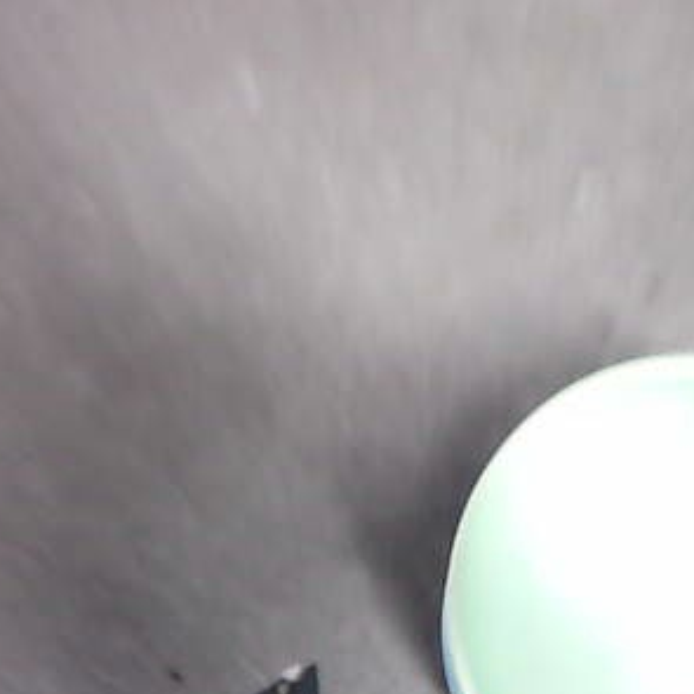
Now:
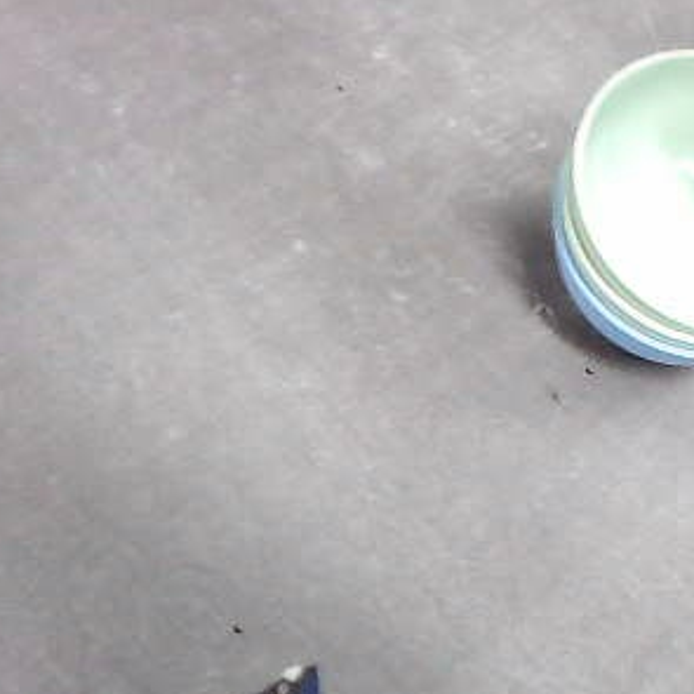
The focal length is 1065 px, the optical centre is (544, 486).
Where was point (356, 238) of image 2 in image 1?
[331, 78]
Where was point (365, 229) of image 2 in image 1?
[345, 63]
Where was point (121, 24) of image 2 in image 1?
out of view
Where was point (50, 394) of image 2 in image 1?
out of view
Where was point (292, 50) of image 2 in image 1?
out of view
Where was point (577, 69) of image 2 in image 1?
out of view
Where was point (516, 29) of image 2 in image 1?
out of view
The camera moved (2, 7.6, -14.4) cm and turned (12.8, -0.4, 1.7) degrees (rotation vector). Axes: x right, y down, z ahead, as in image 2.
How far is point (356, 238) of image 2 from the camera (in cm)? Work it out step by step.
Match in image 1: (331, 78)
Lens distortion: small
Without the rotation = (331, 78) rotated by (-12.8, 0.4, -1.7) degrees = (343, 339)
Disparity in y = 339 − 238 = 101 px
Pixels from centre = 339 − 486 = -147 px
Depth = (focal length × move down − pixels from centre × move ahead) ÷ disparity = (1065 × 7.6 − (-147) × (-14.4)) ÷ 101 = (8094 − 2116.8) ÷ 101 = 5977.2 ÷ 101 = 59.2 cm
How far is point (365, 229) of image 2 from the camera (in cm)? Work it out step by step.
Match in image 1: (345, 63)
Lens distortion: small
Without the rotation = (345, 63) rotated by (-12.8, 0.4, -1.7) degrees = (356, 326)
Disparity in y = 326 − 229 = 97 px
Pixels from centre = 326 − 486 = -160 px
Depth = (focal length × move down − pixels from centre × move ahead) ÷ disparity = (1065 × 7.6 − (-160) × (-14.4)) ÷ 97 = (8094 − 2304) ÷ 97 = 5790 ÷ 97 = 59.7 cm
